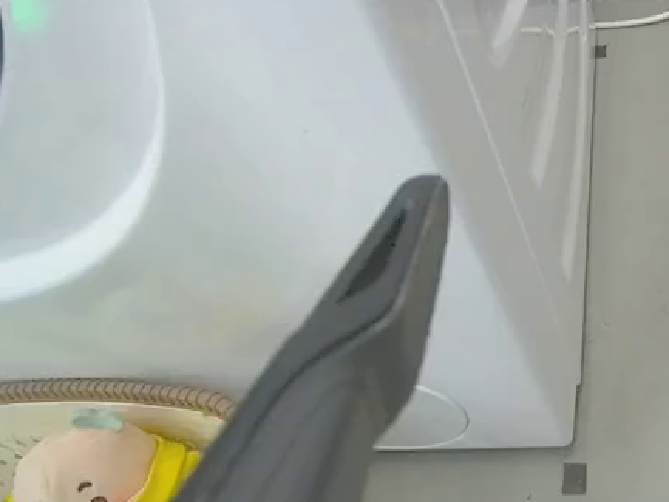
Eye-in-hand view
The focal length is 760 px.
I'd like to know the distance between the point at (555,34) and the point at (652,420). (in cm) Estimated: 29.2 cm.
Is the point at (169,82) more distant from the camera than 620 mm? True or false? false
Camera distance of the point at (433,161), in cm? About 29.8 cm.
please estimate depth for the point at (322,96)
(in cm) I'd say 28.3 cm.
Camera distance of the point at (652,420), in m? About 0.509 m from the camera.
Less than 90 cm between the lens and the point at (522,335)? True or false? true
